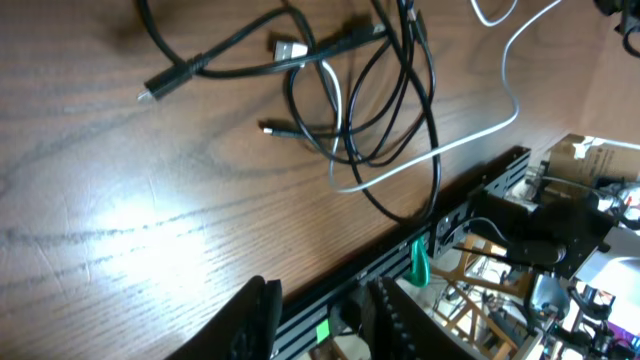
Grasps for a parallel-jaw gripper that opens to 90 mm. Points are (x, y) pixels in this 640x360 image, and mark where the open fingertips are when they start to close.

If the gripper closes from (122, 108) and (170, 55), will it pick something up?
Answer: No

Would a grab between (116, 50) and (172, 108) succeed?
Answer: Yes

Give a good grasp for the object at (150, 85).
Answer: [[147, 38], [186, 91]]

